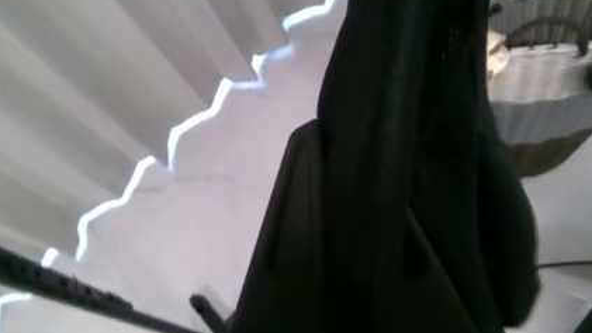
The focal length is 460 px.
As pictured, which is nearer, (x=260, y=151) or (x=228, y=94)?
(x=260, y=151)

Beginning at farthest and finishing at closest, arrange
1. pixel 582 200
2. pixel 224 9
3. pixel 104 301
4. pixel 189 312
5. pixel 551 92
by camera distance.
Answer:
pixel 224 9 → pixel 189 312 → pixel 582 200 → pixel 551 92 → pixel 104 301

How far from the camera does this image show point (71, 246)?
1469 millimetres

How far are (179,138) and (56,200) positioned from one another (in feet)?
1.415

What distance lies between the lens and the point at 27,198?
4.373ft

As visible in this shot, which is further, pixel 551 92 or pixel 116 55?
pixel 116 55

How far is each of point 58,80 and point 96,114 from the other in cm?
15.5

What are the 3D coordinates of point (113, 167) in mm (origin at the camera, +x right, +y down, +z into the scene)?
(-583, 4, 1451)

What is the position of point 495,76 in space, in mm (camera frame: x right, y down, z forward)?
(357, -161, 810)

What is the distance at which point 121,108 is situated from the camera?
136.3cm

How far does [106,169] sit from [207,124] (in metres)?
0.359

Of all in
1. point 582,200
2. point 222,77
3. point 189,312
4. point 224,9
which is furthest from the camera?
point 222,77

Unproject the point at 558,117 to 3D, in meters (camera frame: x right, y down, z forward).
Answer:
(0.530, -0.100, 0.917)

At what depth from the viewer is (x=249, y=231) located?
51.43 inches

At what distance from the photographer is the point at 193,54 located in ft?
4.713

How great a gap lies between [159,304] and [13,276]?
0.770m

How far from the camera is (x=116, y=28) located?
121.3cm

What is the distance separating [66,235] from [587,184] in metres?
1.488

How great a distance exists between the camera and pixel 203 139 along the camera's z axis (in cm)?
153.9

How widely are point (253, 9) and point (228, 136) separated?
428 millimetres

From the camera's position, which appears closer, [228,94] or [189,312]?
[189,312]

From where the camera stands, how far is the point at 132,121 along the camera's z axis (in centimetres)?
141.2

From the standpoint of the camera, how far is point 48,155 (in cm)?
129.1
